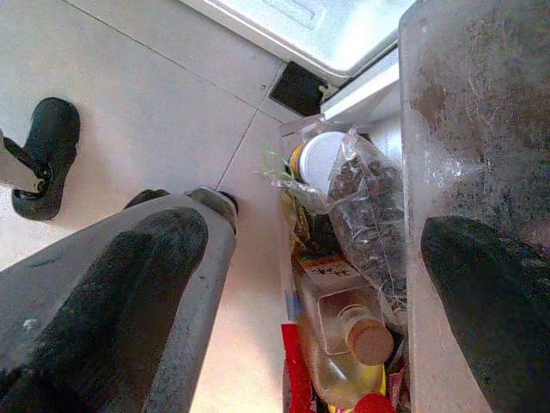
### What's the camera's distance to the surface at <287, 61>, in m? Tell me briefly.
Looking through the camera, the surface at <287, 61> is about 0.579 m away.

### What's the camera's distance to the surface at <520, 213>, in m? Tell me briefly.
Looking through the camera, the surface at <520, 213> is about 0.097 m away.

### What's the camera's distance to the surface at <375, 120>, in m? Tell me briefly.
Looking through the camera, the surface at <375, 120> is about 0.377 m away.

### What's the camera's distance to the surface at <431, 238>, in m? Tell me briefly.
Looking through the camera, the surface at <431, 238> is about 0.097 m away.

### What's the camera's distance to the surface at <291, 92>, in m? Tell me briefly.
Looking through the camera, the surface at <291, 92> is about 0.584 m away.

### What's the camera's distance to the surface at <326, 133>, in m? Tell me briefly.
Looking through the camera, the surface at <326, 133> is about 0.404 m away.

